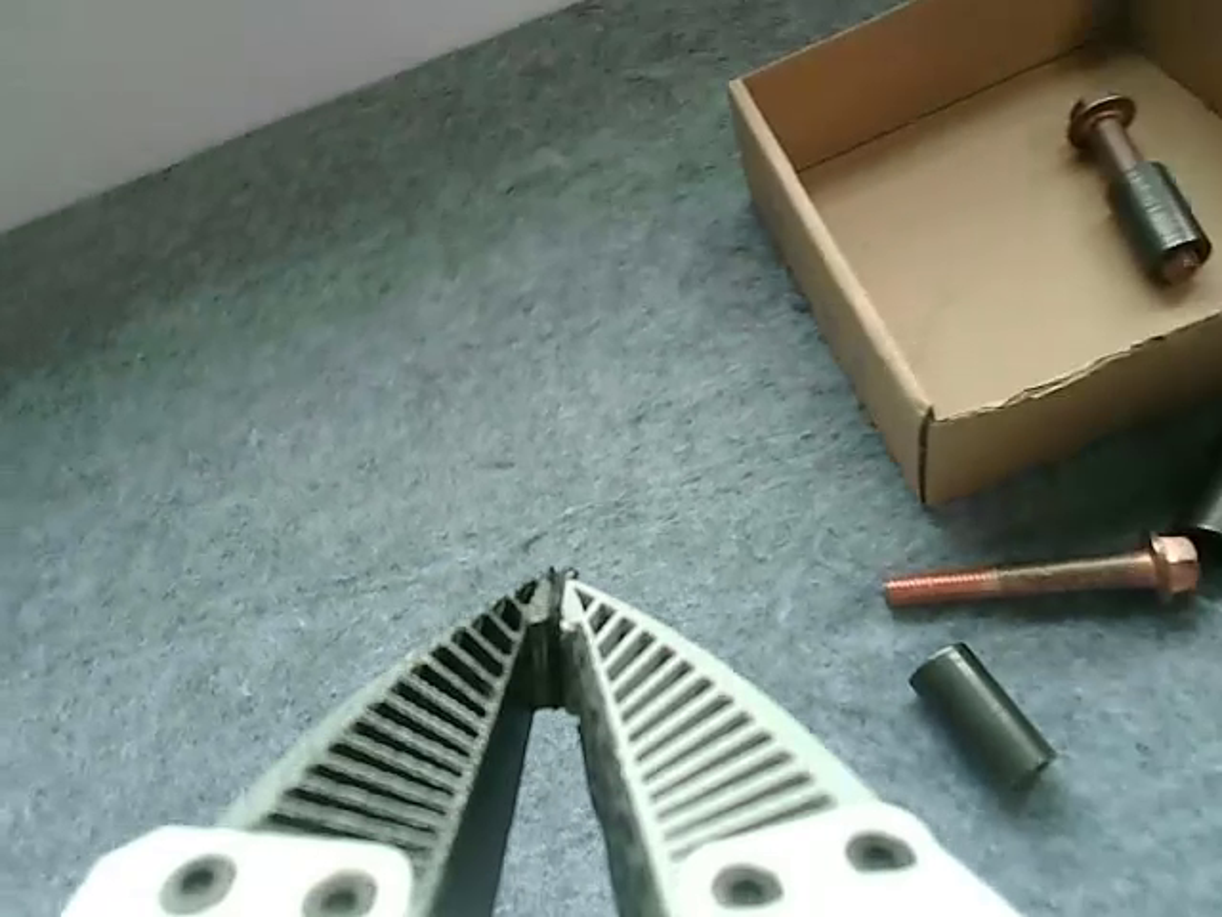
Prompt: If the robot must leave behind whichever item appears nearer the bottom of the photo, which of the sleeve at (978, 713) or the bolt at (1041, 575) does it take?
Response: the bolt

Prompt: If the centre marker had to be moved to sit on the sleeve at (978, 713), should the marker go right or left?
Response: right

